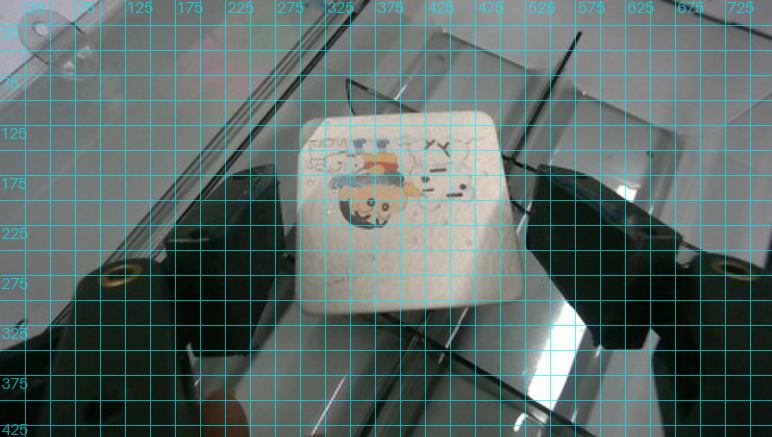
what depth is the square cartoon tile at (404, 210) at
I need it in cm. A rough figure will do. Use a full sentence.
The square cartoon tile at (404, 210) appears at a camera distance of 10 centimetres.

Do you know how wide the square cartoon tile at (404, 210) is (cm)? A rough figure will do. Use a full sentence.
The real width of the square cartoon tile at (404, 210) is roughly 5 centimetres.

